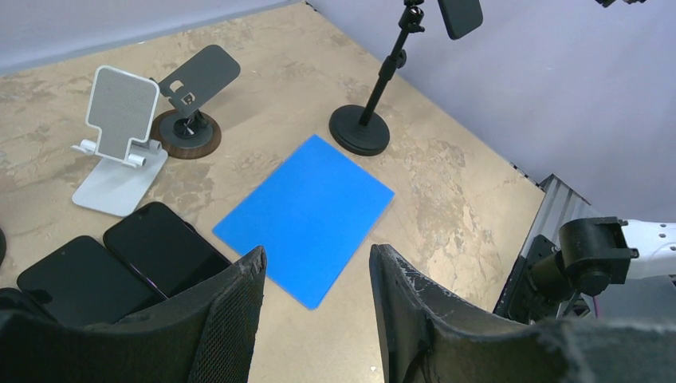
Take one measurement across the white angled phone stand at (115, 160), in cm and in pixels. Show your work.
Real size ≈ 15.9 cm
Endpoints: (99, 211), (143, 78)
Size in pixels = √((143 − 99)² + (211 − 78)²) = 140 px
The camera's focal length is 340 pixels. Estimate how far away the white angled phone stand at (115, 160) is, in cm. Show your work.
Depth = focal length × real size ÷ size in pixels = 340 × 15.9 ÷ 140 = 38.6 cm
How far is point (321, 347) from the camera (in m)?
0.390
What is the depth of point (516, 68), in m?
0.670
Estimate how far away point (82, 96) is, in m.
0.470
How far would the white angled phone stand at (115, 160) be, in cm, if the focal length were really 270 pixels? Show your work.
Depth = focal length × real size ÷ size in pixels = 270 × 15.9 ÷ 140 = 30.7 cm
